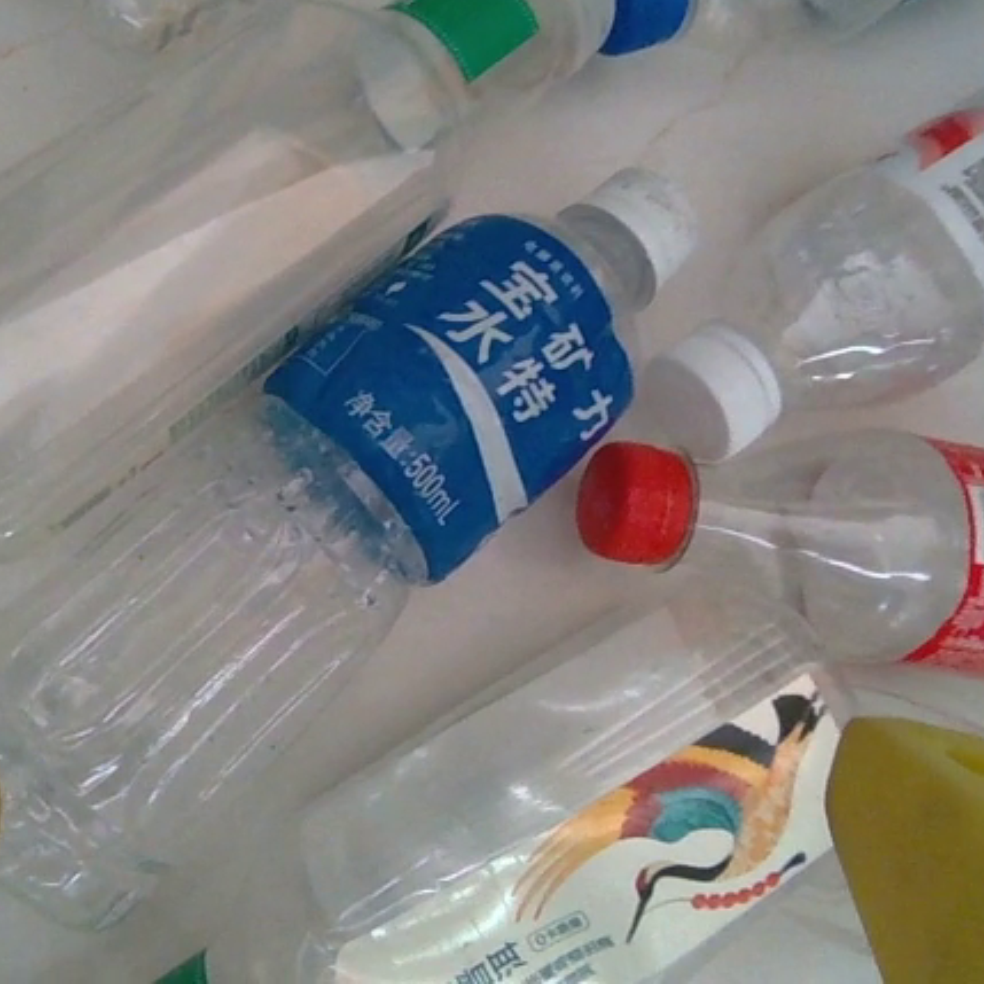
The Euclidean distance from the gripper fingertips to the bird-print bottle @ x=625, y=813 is 104 mm.
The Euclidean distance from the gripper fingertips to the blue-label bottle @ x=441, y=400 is 95 mm.
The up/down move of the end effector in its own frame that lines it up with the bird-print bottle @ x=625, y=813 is 73 mm down.
